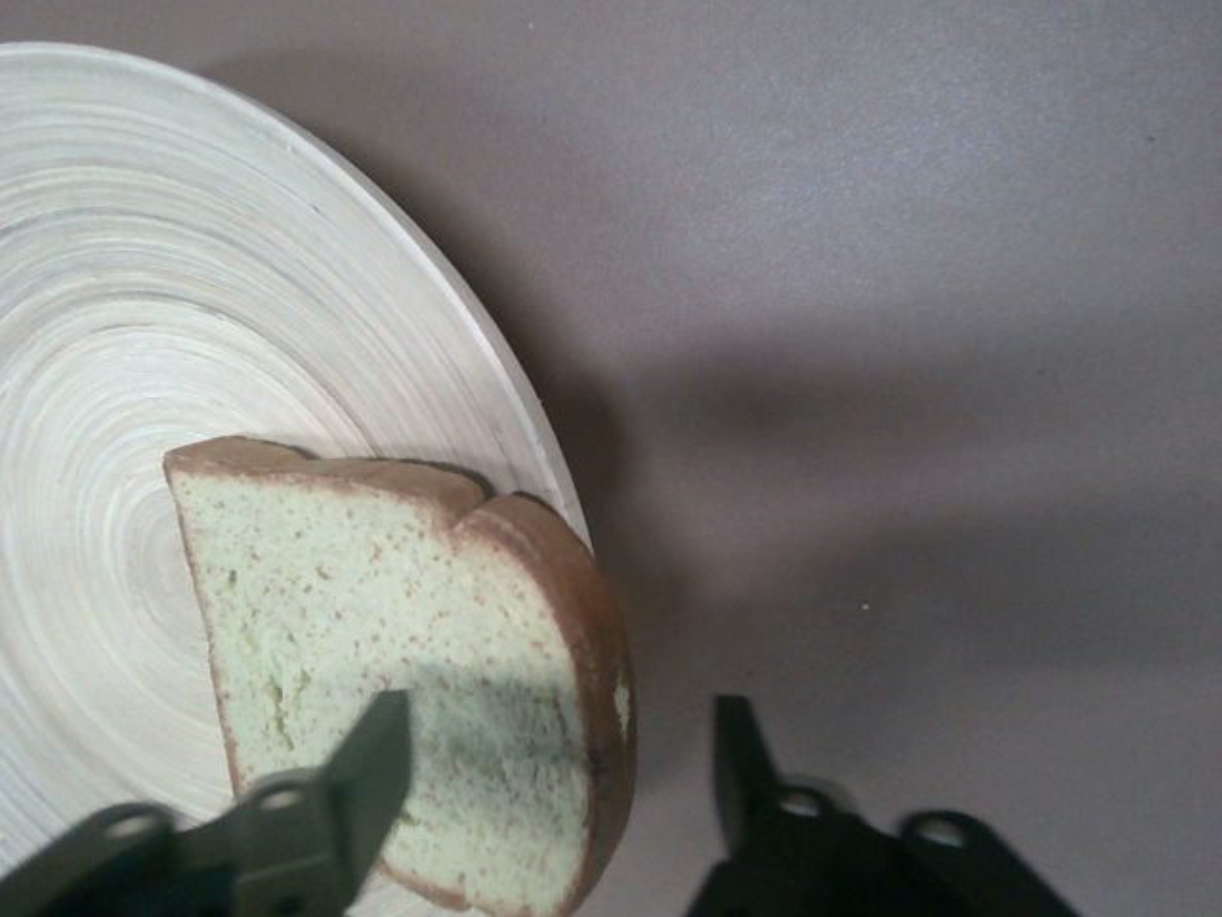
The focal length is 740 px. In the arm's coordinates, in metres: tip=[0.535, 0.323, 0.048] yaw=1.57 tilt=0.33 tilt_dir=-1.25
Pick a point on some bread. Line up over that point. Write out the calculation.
Bread: pixel (354, 581)
Going straight down, the gripper lands at: (567, 730)
Error right in the picture ~ -0.056 m
Error up in the picture ~ 0.027 m
Picture right, in the arm's axes = (cos(yaw), sin(yaw)) = (cos(1.57), sin(1.57)) = (0.001, 1.000)
Picture up, in the arm's axes = (-sin(yaw), cos(yaw)) = (-1.000, 0.001)
Move = error right * picture right + error up * picture up = -0.056 * (0.001, 1.000) + 0.027 * (-1.000, 0.001) = (-0.027, -0.056) m
New position = tip + move = (0.535, 0.323) + (-0.027, -0.056) = (0.508, 0.267) m
Length of the move = sqrt((-0.027)**2 + (-0.056)**2) = 0.062 m
Lined up before the move (within 0.02 m)? 0.062 >= 0.02, so no
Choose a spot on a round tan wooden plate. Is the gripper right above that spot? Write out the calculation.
Round tan wooden plate: pixel (210, 277)
Going straight down, the gripper lands at: (567, 730)
Error right in the picture ~ -0.111 m
Error up in the picture ~ 0.100 m
Picture right, in the arm's axes = (cos(yaw), sin(yaw)) = (cos(1.57), sin(1.57)) = (0.001, 1.000)
Picture up, in the arm's axes = (-sin(yaw), cos(yaw)) = (-1.000, 0.001)
Move = error right * picture right + error up * picture up = -0.111 * (0.001, 1.000) + 0.100 * (-1.000, 0.001) = (-0.100, -0.111) m
New position = tip + move = (0.535, 0.323) + (-0.100, -0.111) = (0.435, 0.212) m
Length of the move = sqrt((-0.100)**2 + (-0.111)**2) = 0.149 m
Lined up (within 0.02 m)? 0.149 >= 0.02, so no
